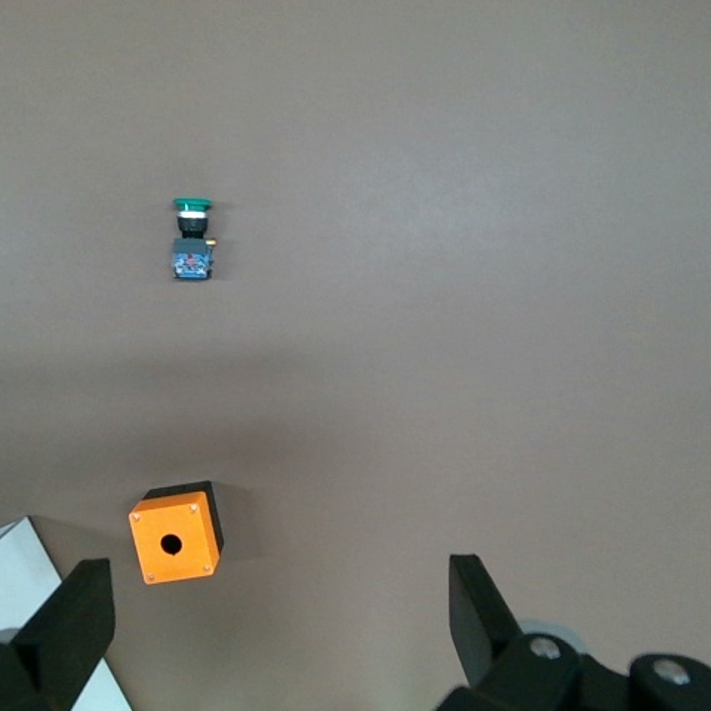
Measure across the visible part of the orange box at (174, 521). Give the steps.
Physical size ≈ 9.4 cm
Opposite edges: (169, 488), (184, 579)
Apparent size = √((184 − 169)² + (579 − 488)²) = 92 px
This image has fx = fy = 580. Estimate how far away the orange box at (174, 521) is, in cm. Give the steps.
Distance = focal length × physical size ÷ apparent size = 580 × 9.4 ÷ 92 = 59.3 cm
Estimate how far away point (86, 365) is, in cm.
61.2
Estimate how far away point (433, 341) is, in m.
0.597
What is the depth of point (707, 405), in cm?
60.0
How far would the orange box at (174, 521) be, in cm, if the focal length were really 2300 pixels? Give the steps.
Distance = focal length × physical size ÷ apparent size = 2300 × 9.4 ÷ 92 = 235.0 cm
